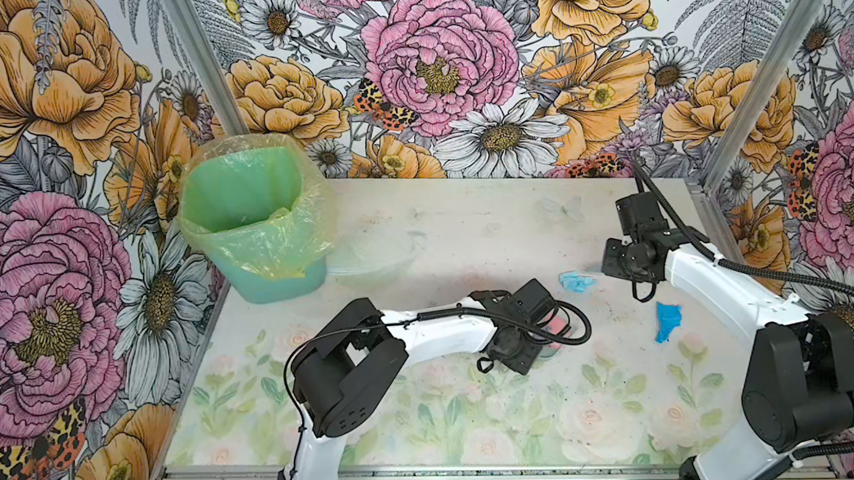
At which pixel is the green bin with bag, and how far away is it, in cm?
(262, 206), 100.0 cm
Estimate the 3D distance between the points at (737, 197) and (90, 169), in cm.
131.5
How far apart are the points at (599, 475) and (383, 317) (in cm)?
55.1
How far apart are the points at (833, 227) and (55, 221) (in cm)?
125.8
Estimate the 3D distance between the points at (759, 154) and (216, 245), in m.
1.15
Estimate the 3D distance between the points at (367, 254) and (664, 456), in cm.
71.7
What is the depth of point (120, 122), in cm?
75.4
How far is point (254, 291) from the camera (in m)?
0.96
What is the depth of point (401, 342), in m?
0.51
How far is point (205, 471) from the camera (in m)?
0.81
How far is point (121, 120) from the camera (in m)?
0.76
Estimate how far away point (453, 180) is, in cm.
126.9
